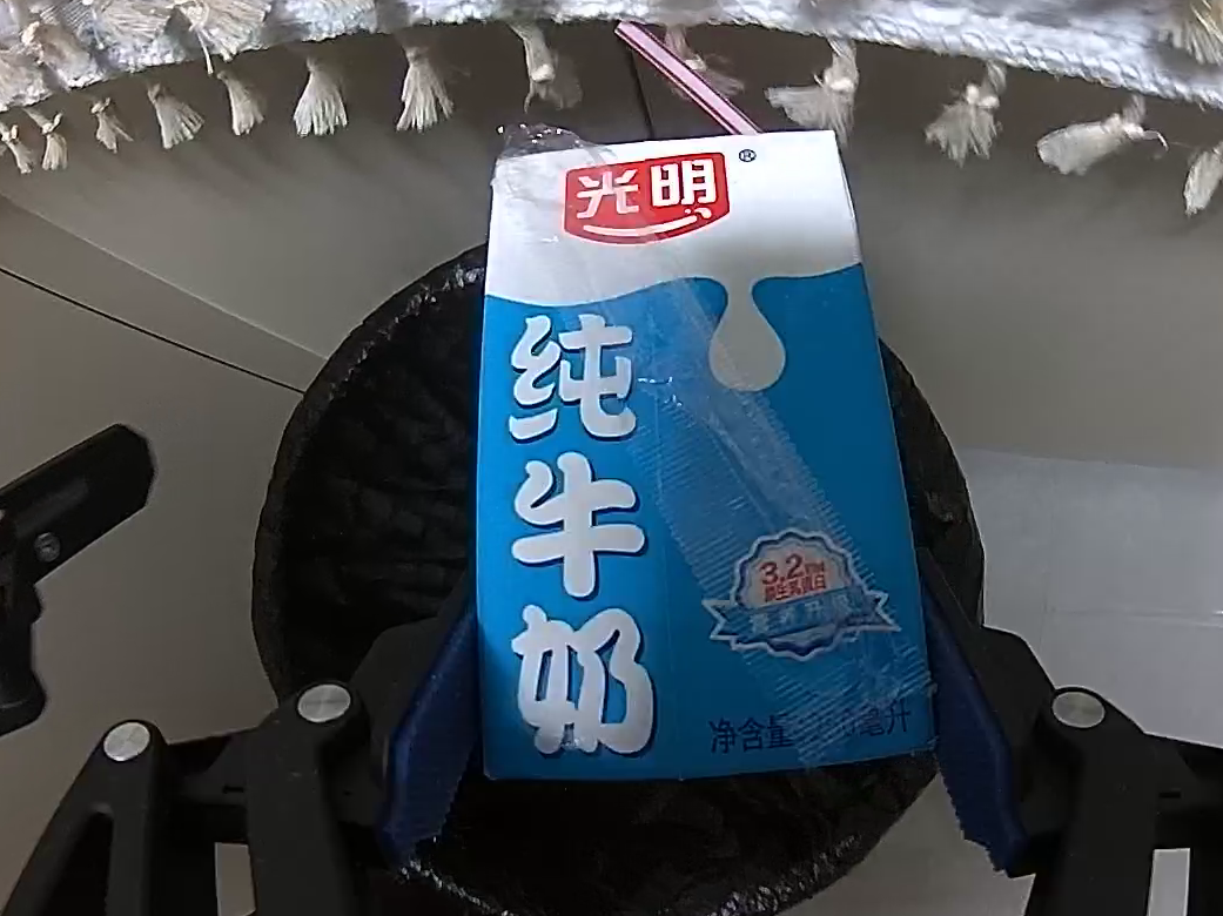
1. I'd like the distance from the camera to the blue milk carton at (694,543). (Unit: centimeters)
Approximately 9.7 centimeters
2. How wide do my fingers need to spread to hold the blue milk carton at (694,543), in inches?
Approximately 2.4 inches
